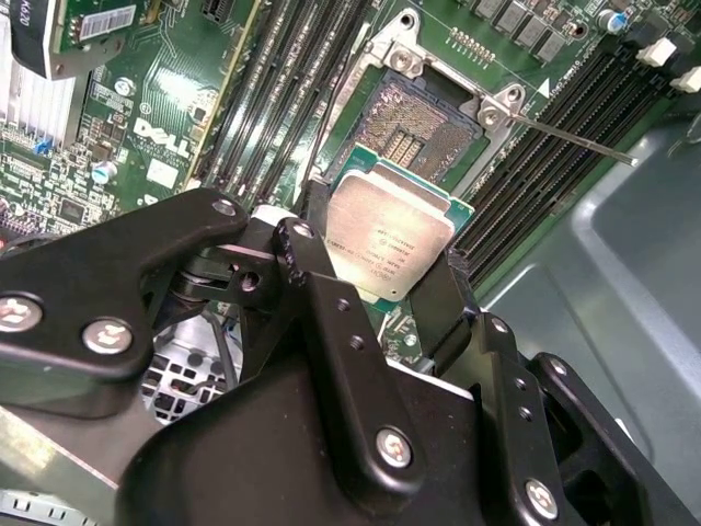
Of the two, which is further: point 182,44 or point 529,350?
point 529,350

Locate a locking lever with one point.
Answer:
(569, 136)

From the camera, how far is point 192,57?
181mm

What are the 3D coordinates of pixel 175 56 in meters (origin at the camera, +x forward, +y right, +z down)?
(0.181, -0.073, -0.086)

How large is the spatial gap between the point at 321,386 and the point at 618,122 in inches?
7.48

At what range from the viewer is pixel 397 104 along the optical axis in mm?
188

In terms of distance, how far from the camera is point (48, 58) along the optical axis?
0.12 m

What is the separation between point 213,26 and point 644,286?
20.1 centimetres

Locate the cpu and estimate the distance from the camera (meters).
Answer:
(391, 225), 0.143 meters

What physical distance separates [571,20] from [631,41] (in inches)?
0.97

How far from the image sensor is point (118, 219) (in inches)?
3.30

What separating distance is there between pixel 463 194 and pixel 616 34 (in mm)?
87

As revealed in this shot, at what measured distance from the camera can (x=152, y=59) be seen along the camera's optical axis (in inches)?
7.17

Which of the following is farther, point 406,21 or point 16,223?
point 16,223

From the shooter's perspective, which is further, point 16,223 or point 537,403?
point 16,223

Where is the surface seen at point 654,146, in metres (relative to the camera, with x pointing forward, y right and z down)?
(0.194, 0.138, -0.052)

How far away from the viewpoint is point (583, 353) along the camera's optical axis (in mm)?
178

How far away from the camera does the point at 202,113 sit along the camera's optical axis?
0.20 meters

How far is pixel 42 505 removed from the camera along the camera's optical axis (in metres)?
0.24
